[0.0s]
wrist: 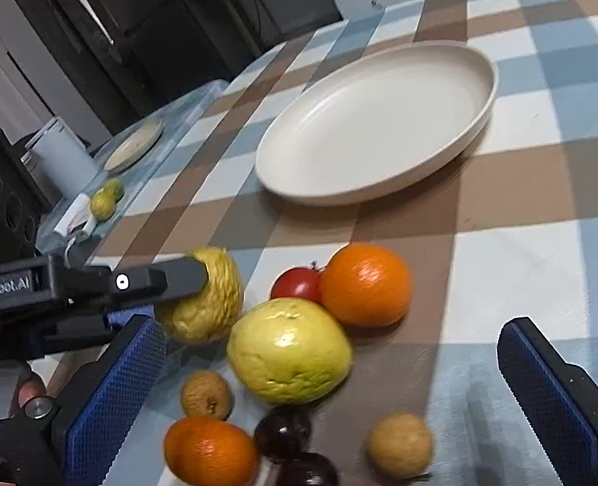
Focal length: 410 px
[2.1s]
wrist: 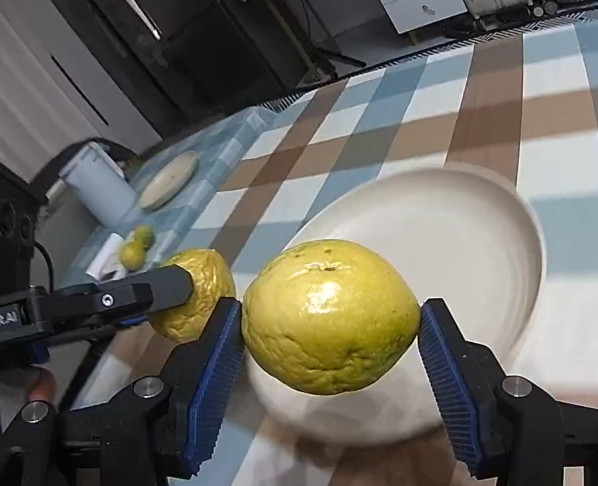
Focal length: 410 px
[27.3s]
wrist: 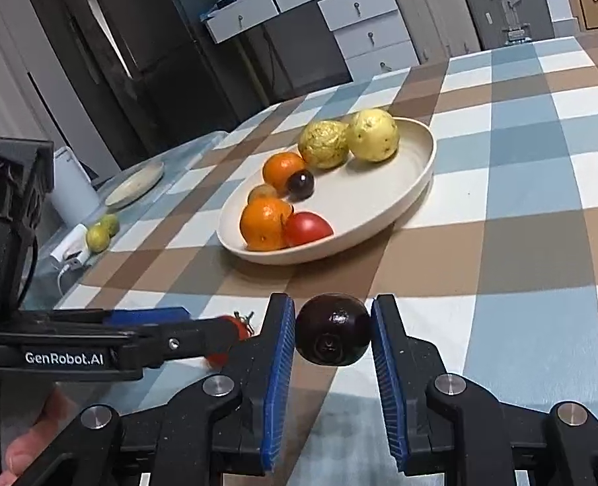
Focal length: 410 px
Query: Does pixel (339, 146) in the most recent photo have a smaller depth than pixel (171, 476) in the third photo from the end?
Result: No.
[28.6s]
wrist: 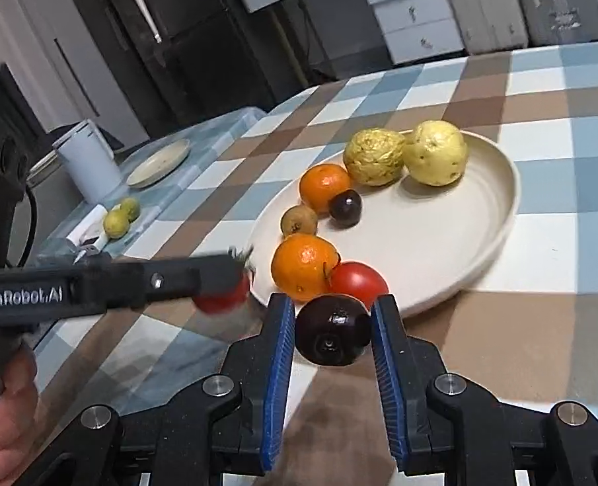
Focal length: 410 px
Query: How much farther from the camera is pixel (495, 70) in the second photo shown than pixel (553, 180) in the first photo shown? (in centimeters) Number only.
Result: 17.5
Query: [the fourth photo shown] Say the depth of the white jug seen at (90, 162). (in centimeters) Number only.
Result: 106.6
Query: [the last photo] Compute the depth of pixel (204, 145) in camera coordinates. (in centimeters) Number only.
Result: 100.9
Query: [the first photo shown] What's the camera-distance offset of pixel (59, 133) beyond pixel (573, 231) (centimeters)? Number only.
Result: 85.2
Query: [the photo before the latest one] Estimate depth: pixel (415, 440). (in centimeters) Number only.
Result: 7.0
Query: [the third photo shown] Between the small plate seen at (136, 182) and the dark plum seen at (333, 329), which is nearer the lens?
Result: dark plum
